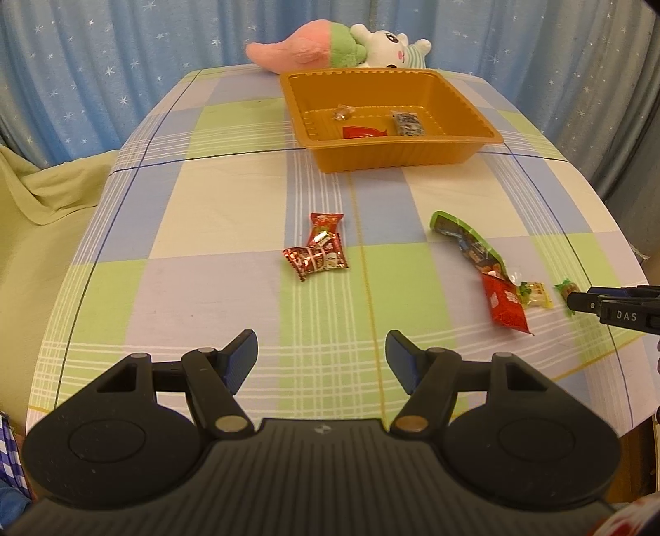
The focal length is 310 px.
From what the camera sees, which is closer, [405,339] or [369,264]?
[405,339]

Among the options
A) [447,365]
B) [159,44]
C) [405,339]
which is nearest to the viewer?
[447,365]

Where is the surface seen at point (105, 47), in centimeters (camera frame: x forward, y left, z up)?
(53.6, 61.0, 60.2)

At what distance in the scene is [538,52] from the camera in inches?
24.98

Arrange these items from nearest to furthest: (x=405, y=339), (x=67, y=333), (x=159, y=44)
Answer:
(x=405, y=339) → (x=67, y=333) → (x=159, y=44)

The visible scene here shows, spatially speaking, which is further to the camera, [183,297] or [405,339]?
[183,297]

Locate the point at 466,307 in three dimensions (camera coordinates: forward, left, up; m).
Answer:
(0.265, -0.134, -0.043)

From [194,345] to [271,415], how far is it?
89 millimetres

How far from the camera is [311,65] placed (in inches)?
19.42

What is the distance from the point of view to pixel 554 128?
908 millimetres

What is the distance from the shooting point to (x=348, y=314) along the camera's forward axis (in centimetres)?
26.2

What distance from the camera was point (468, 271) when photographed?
289 mm

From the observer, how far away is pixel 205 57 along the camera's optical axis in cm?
65.9

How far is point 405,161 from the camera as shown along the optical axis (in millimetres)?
372

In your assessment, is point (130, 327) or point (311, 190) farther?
point (311, 190)

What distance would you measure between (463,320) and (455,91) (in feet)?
1.196

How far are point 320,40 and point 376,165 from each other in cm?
31.1

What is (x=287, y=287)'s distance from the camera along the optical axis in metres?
0.277

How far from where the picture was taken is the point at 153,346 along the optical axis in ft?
0.775

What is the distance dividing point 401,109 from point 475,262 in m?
0.322

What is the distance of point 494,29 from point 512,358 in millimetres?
1030

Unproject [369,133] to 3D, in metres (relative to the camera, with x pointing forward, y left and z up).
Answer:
(0.375, -0.061, 0.167)

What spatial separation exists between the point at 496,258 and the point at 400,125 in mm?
249
